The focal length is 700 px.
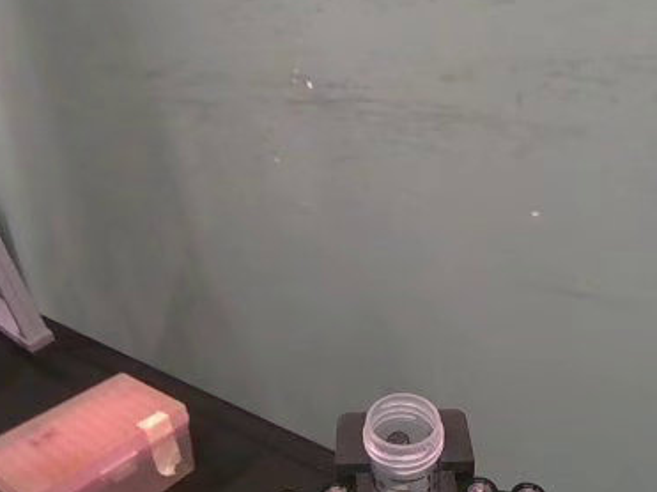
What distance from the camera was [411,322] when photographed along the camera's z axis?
35.96 inches

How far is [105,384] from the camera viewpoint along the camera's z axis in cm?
53.9

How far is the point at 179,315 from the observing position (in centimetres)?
128.4

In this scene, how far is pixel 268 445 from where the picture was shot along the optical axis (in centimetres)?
53.6

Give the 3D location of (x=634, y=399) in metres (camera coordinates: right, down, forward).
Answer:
(0.327, 0.163, 0.738)

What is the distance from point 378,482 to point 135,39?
1046 mm

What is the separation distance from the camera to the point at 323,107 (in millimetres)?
879

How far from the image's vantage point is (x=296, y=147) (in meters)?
0.934

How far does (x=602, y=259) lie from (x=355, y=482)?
0.622 m

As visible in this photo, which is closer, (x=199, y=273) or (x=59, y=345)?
(x=59, y=345)

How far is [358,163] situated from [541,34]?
0.966ft

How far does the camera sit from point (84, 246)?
1437mm

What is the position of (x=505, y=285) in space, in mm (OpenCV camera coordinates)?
(203, 45, 795)

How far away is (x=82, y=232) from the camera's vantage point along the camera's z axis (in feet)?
4.638

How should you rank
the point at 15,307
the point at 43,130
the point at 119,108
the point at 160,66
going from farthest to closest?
the point at 43,130 → the point at 119,108 → the point at 160,66 → the point at 15,307

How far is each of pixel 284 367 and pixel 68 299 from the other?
683 mm

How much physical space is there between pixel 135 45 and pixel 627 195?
2.528ft

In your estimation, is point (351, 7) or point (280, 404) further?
point (280, 404)

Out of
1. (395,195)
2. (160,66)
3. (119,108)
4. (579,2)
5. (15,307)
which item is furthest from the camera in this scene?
(119,108)

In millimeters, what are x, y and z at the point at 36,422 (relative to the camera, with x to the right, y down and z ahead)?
(-201, 121, 504)

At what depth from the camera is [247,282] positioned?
1111 millimetres

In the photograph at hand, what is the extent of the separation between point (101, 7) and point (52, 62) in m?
0.209

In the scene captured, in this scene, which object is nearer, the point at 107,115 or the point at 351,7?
the point at 351,7
